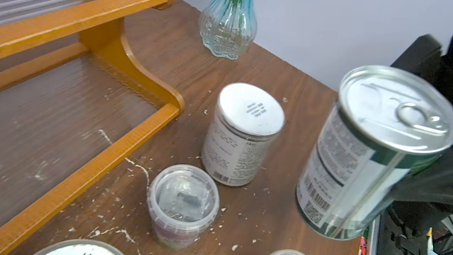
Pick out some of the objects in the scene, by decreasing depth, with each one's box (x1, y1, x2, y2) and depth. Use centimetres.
1. white can: [202, 83, 285, 186], 31.6 cm
2. small clear plastic cup: [148, 164, 219, 249], 27.4 cm

